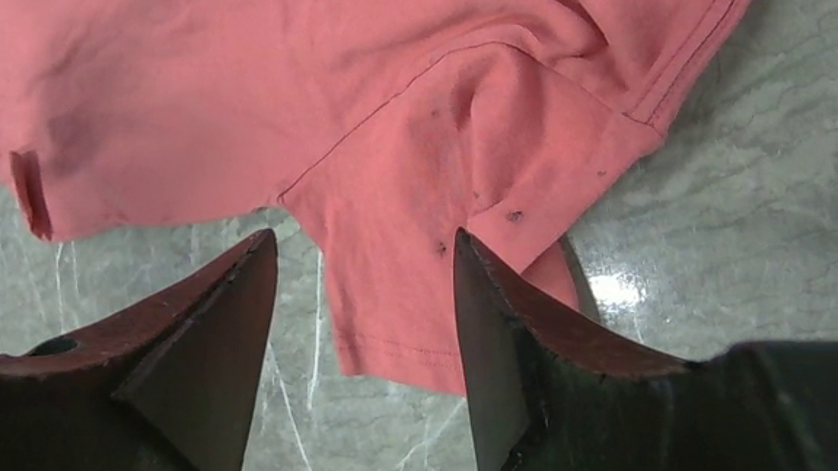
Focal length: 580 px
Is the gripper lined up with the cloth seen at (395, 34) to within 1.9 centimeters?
Nope
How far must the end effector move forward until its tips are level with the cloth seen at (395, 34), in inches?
Roughly 5.3 inches
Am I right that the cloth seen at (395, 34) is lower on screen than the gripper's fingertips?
Nope
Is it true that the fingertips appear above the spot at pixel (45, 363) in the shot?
Yep
